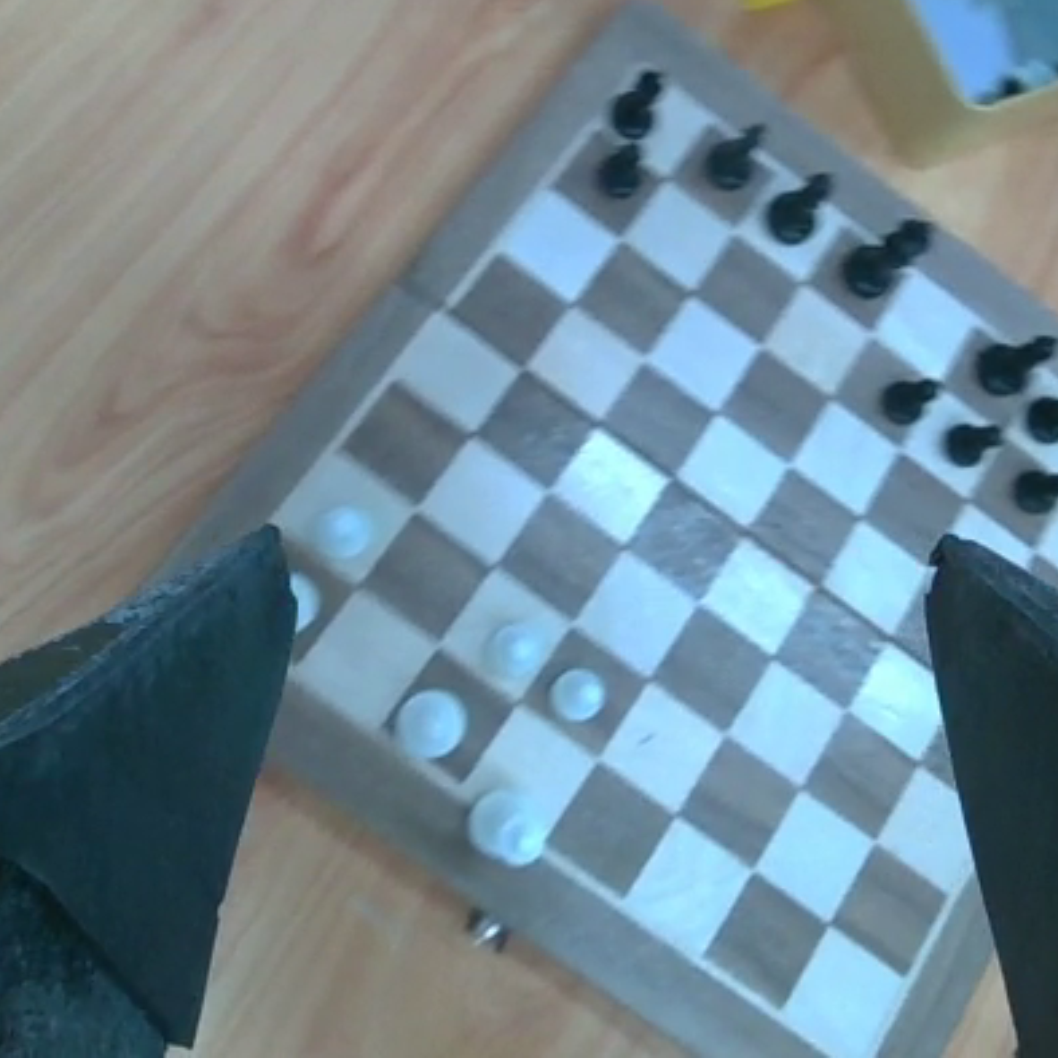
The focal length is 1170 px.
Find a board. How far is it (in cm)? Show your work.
Pixel: (602, 441)
Endpoints: (476, 905), (979, 256)
Apparent size = √((979 - 476)² + (905 - 256)²) = 821 px
True size ≈ 28.6 cm
Distance = focal length · true size / apparent size = 1170 · 28.6 / 821 = 40.8 cm
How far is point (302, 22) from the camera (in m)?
0.420
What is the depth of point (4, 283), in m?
0.376
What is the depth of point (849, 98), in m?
0.469
